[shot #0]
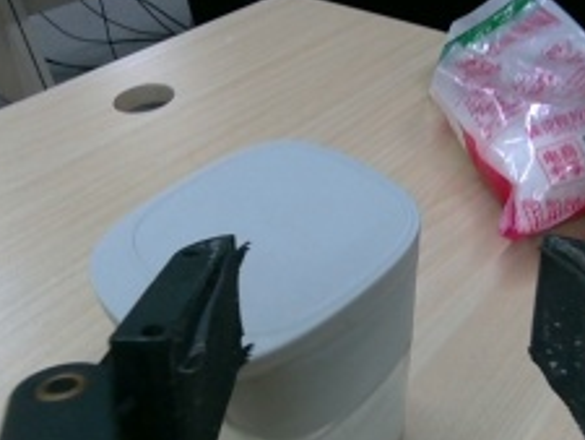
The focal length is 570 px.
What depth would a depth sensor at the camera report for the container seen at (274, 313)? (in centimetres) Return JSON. {"estimate_cm": 14.0}
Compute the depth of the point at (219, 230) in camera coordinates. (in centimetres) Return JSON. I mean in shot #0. {"estimate_cm": 16.5}
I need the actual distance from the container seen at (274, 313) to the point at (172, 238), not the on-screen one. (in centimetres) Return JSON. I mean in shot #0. {"estimate_cm": 4.1}
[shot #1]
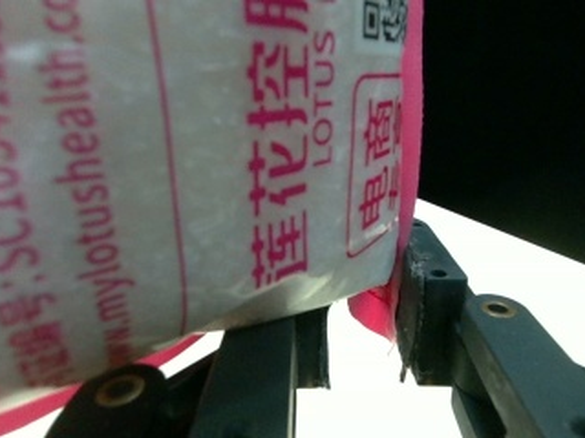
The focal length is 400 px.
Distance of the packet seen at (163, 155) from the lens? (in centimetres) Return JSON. {"estimate_cm": 5.2}
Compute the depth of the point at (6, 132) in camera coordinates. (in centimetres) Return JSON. {"estimate_cm": 4.6}
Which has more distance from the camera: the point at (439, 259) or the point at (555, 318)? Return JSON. {"estimate": "point at (555, 318)"}
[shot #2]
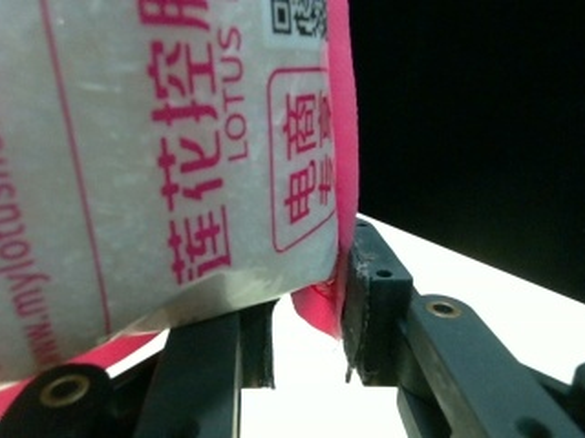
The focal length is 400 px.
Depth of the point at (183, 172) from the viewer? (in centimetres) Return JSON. {"estimate_cm": 5.5}
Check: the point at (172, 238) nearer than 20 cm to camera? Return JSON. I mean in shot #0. {"estimate": true}
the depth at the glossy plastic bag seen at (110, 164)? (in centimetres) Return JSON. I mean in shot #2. {"estimate_cm": 4.9}
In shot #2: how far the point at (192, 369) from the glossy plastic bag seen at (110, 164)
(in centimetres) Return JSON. {"estimate_cm": 3.1}
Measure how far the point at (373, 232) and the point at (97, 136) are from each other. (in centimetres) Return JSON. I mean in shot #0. {"estimate_cm": 33.1}
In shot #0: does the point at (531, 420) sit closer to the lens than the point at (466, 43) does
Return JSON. {"estimate": true}
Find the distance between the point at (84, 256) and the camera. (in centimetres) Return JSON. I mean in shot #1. {"estimate_cm": 5.3}
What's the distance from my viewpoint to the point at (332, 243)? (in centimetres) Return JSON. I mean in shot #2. {"estimate_cm": 8.1}
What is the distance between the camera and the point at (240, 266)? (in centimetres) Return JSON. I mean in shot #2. {"estimate_cm": 6.7}
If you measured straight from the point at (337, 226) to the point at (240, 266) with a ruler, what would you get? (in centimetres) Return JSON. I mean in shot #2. {"estimate_cm": 2.5}
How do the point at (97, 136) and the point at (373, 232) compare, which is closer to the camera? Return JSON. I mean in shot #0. {"estimate": "point at (373, 232)"}
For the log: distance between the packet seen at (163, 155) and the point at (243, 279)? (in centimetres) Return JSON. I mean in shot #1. {"estimate_cm": 2.3}
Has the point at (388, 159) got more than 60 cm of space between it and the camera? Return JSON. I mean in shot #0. {"estimate": false}
